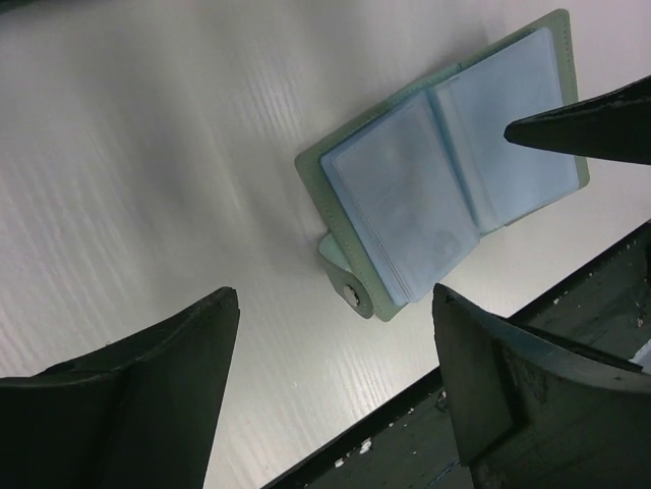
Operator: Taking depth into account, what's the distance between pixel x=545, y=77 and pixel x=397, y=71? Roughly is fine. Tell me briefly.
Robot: I get 78 millimetres.
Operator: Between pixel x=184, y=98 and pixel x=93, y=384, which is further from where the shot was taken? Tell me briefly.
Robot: Pixel x=184, y=98.
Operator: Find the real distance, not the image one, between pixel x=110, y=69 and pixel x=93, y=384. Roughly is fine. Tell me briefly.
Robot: Looks like 123 millimetres.
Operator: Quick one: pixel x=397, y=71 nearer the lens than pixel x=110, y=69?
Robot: no
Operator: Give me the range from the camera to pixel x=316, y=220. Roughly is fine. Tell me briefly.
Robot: Roughly 192 millimetres.
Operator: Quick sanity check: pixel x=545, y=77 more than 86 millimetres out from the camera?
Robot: yes
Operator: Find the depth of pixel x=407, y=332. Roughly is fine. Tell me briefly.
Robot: Approximately 237 millimetres.
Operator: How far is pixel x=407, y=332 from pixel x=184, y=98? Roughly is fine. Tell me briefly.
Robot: Looks like 171 millimetres.
